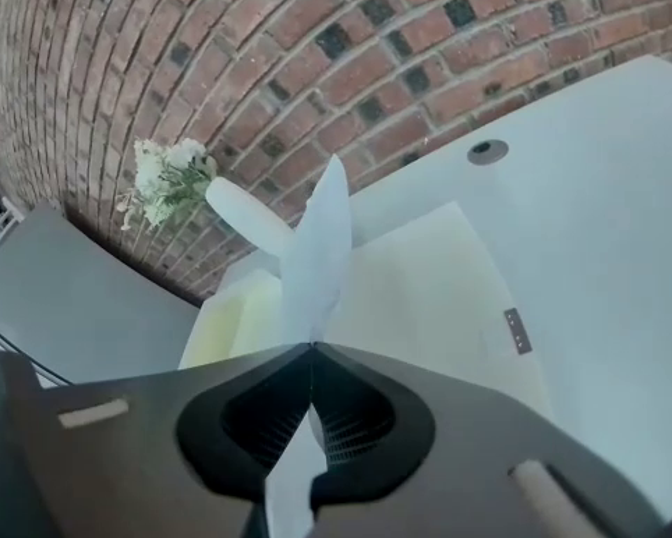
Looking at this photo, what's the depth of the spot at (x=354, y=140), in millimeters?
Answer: 326
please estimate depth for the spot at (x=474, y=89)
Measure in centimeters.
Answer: 23.5
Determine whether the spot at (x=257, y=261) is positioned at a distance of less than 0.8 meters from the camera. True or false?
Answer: True
